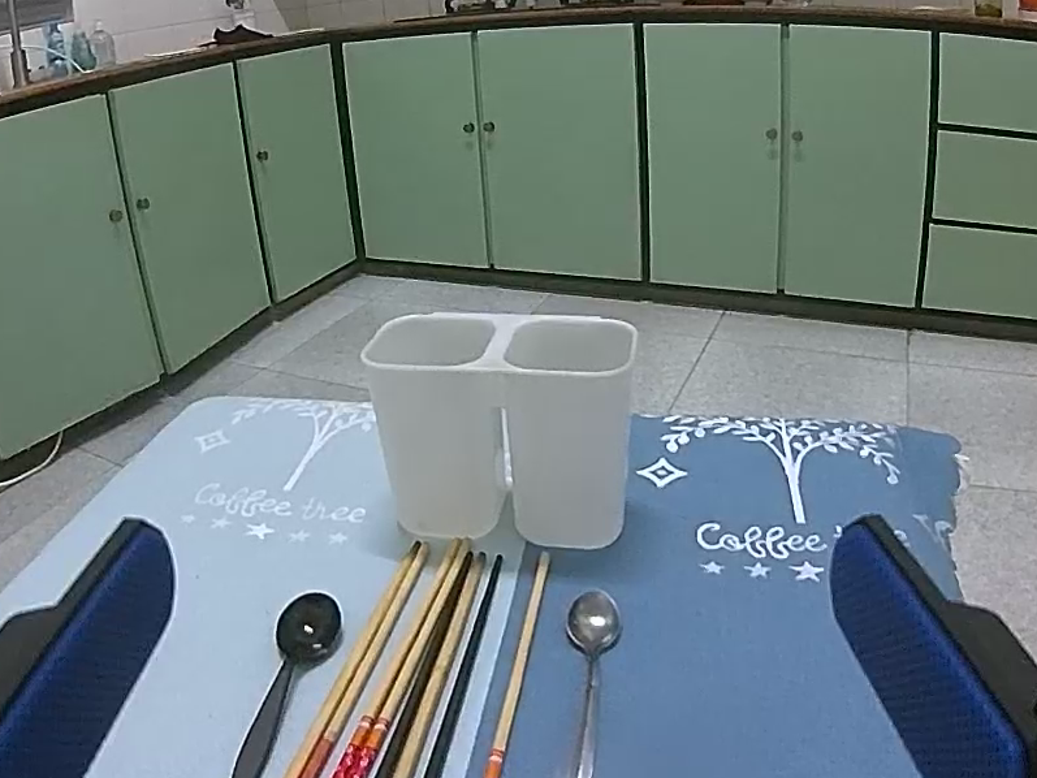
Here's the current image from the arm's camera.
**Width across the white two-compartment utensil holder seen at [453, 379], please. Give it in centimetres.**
That'd be about 14.1 cm.

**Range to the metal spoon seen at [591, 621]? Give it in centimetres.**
About 39.4 cm.

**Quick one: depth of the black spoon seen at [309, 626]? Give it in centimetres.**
Around 39.3 cm.

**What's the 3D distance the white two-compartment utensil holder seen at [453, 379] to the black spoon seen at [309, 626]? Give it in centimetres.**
Around 15.6 cm, point to point.

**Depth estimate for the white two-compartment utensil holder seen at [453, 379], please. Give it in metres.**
0.428 m from the camera.

